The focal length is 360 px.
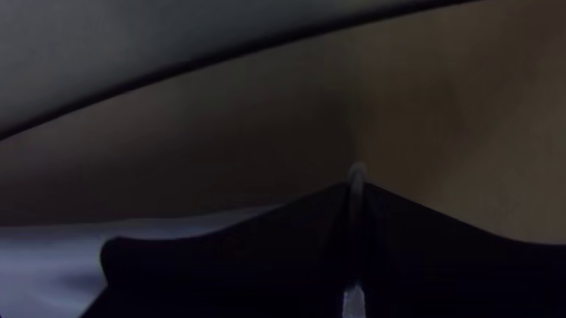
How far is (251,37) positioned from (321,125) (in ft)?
0.236

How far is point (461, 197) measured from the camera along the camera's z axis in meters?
0.151

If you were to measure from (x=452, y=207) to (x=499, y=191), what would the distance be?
2.4 centimetres

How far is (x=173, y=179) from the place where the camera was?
0.200 m

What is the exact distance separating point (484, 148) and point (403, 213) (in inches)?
4.18

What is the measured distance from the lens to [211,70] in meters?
0.202

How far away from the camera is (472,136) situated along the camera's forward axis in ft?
0.501

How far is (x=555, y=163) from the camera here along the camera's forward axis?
137 millimetres

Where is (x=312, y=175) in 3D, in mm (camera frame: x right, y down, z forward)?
(14, 8, 175)

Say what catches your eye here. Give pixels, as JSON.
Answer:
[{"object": "shirt", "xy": [56, 261]}]

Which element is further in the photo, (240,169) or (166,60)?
(166,60)

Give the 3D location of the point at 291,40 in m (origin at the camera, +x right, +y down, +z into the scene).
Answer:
(0.004, -0.068, 0.199)

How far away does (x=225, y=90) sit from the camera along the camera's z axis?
7.73 inches

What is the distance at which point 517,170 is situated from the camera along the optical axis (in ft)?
0.470

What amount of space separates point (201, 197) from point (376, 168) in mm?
94

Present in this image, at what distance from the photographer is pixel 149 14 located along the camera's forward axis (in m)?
0.174

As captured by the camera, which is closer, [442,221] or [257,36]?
[442,221]
